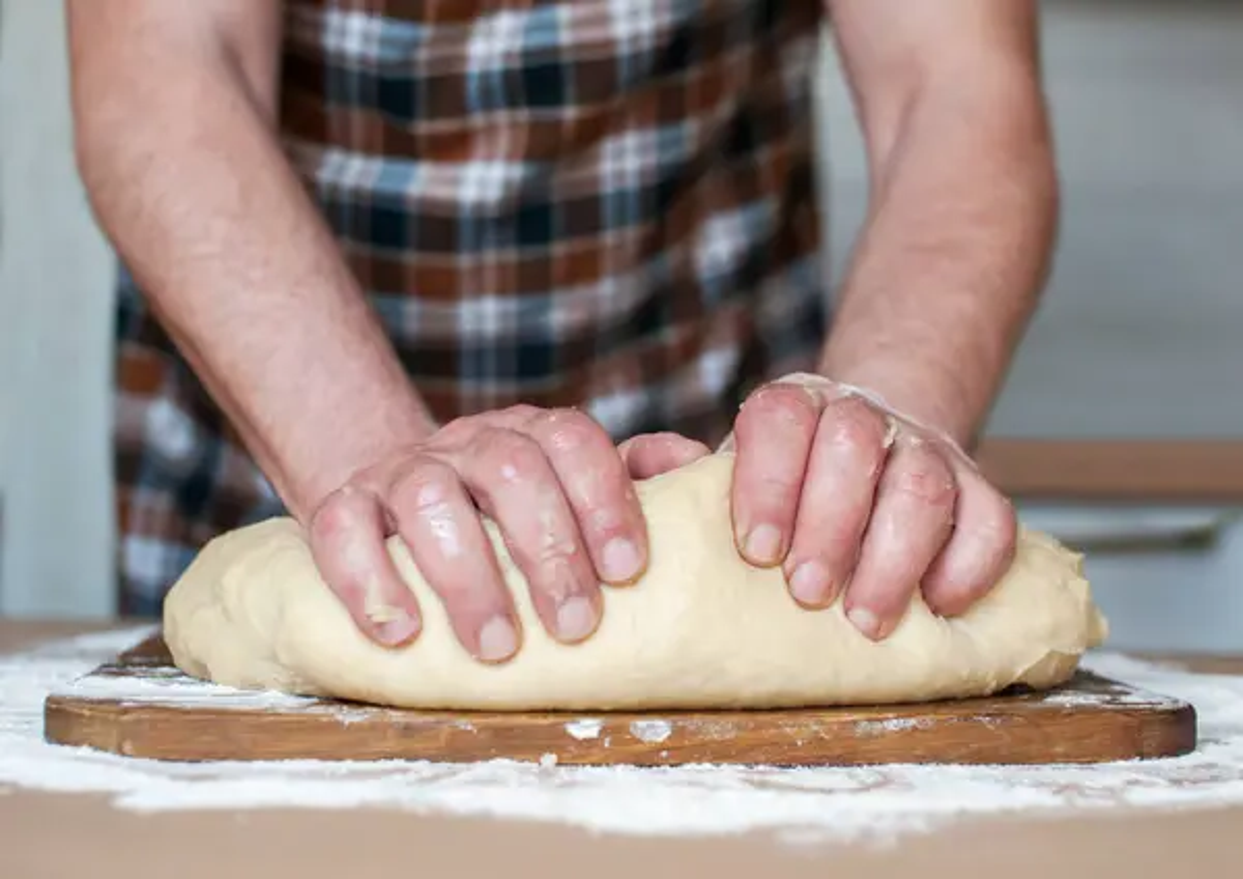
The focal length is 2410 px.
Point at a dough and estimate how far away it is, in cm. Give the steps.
Position in the image: (637, 637)
Opposite edges: (164, 620), (1101, 629)
Size in pixels = sqrt((1101 - 164)**2 + (629 - 620)**2) = 937 px
Physical size ~ 29.0 cm
Distance = focal length * physical size / size in pixels = 2410 * 29.0 / 937 = 74.6 cm
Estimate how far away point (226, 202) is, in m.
0.868
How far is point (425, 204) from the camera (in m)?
1.068
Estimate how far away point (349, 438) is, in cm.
80.4
